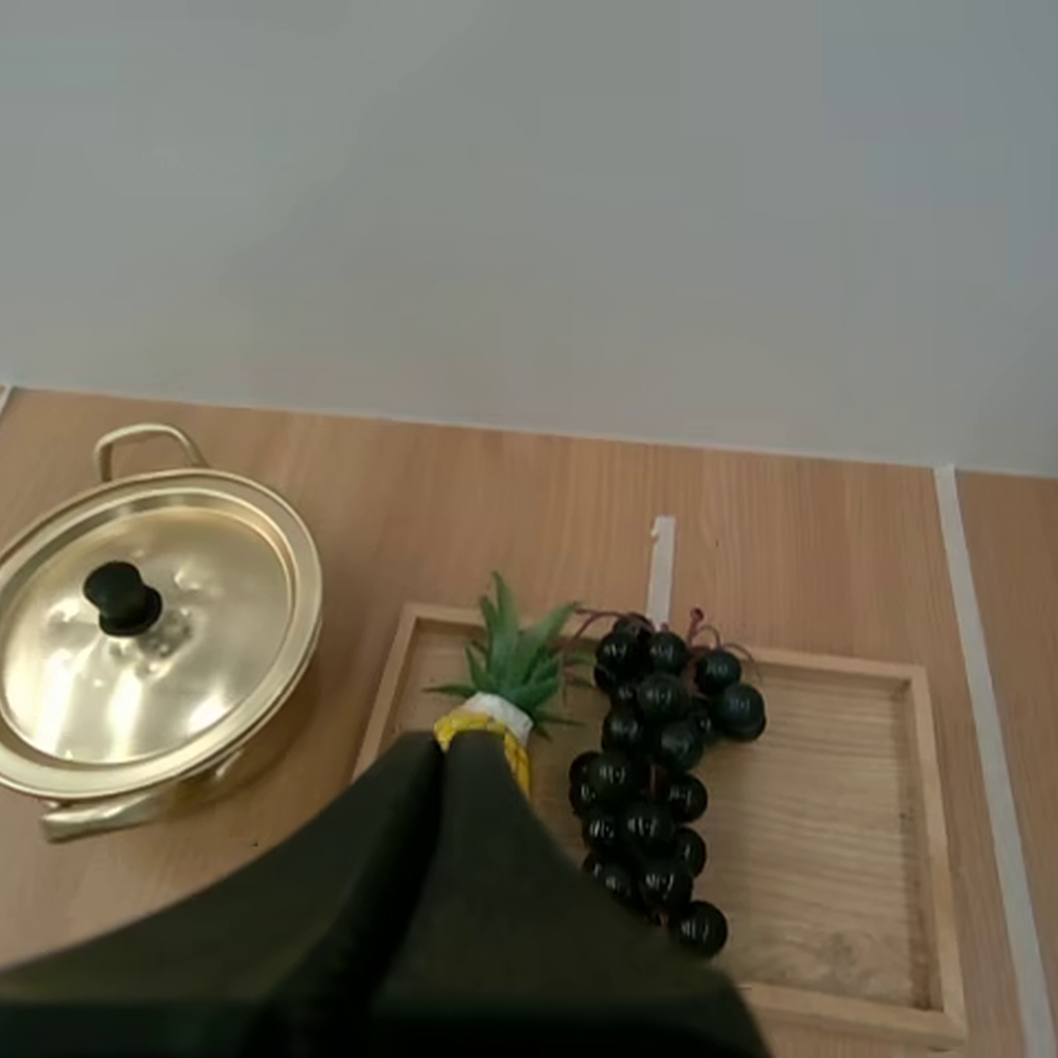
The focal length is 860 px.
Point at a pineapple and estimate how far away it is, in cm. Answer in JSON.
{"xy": [488, 702], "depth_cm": 37.0}
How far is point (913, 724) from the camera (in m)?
0.40
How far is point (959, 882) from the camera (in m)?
0.37
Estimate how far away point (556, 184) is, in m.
0.40
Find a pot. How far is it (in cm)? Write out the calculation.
Location: (131, 627)
Endpoints: (18, 789), (278, 496)
Size in pixels = sqrt((278 - 18)^2 + (789 - 496)^2) = 392 px
True size ≈ 16.4 cm
Depth = focal length * true size / size in pixels = 860 * 16.4 / 392 = 36.0 cm
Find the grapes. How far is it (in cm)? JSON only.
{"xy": [653, 761], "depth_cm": 35.8}
